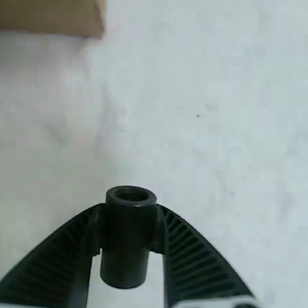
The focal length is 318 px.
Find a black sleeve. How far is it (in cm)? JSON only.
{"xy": [128, 237], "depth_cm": 11.6}
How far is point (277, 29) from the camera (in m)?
0.15
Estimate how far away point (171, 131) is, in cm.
15.7
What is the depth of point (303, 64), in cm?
15.3
